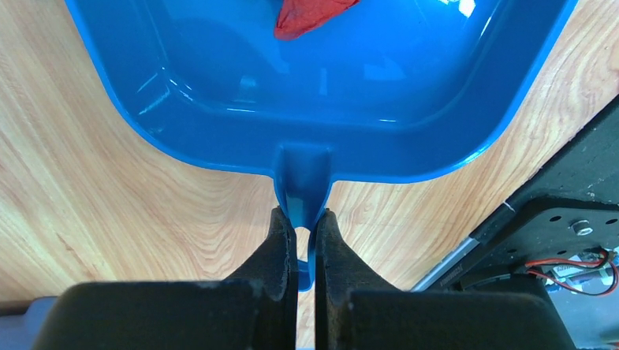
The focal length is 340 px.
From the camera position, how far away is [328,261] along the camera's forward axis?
89mm

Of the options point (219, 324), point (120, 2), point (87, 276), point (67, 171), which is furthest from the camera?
point (87, 276)

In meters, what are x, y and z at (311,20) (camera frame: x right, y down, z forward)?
(0.000, -0.045, 0.098)

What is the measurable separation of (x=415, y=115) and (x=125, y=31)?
0.325ft

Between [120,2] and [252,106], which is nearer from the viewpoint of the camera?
[120,2]

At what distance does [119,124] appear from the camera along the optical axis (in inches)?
5.26

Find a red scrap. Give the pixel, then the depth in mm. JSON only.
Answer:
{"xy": [314, 5], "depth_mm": 97}

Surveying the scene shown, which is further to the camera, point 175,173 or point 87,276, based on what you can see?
point 87,276

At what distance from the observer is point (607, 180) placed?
0.599 ft

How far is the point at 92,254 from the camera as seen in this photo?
210 millimetres

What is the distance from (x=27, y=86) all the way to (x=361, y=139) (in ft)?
0.389

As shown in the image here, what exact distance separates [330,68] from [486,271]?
20.4cm

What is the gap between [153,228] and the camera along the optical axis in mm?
193

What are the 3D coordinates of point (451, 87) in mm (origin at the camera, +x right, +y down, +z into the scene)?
(50, -31, 119)

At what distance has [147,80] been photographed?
0.358 feet

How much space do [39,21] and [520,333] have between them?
13.6cm

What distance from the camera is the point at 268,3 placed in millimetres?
102

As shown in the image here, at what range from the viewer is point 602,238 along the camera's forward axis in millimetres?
228
